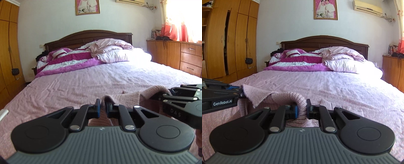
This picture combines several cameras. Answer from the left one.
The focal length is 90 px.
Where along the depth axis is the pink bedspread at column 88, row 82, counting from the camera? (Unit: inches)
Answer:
28.2 in
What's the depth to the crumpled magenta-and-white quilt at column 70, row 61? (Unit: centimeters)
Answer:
149.6 cm
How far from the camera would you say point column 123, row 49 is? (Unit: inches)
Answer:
58.9 in
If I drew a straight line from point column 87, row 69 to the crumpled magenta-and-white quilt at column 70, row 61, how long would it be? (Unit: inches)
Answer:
20.0 in
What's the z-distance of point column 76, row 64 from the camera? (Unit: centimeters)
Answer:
120.9 cm
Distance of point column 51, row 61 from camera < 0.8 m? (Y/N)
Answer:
N
